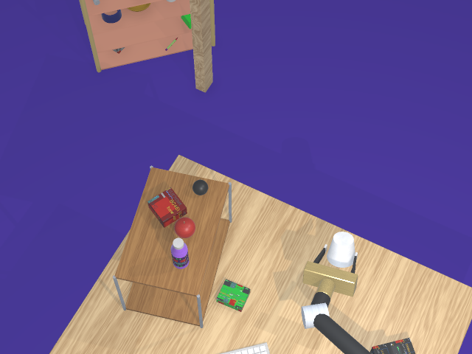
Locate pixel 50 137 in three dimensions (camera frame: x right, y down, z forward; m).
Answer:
(-0.874, -0.186, 3.887)

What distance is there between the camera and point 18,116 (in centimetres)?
394.5

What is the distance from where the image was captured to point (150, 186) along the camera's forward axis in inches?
99.10

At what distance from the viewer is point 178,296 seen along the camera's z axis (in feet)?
8.540

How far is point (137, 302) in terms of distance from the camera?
2595 mm

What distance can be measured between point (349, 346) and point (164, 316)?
0.681 metres

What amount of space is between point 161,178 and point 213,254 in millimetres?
326

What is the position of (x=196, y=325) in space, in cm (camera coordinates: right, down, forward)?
(-12.3, 46.2, 256.6)

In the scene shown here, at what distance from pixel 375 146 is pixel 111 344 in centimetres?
180.5

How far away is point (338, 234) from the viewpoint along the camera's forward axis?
2.457 m

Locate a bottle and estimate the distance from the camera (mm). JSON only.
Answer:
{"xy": [179, 254], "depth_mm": 2299}

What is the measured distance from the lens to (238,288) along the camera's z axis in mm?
2598

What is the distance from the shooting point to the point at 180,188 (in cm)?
251.3

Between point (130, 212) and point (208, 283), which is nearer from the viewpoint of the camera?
point (208, 283)

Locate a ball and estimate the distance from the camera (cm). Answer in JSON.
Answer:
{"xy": [200, 187], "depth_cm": 246.4}

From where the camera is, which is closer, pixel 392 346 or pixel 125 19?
pixel 392 346

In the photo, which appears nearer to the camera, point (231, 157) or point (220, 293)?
point (220, 293)

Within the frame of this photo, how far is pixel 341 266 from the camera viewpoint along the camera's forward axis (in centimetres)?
245.5

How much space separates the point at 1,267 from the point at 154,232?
1.376 meters
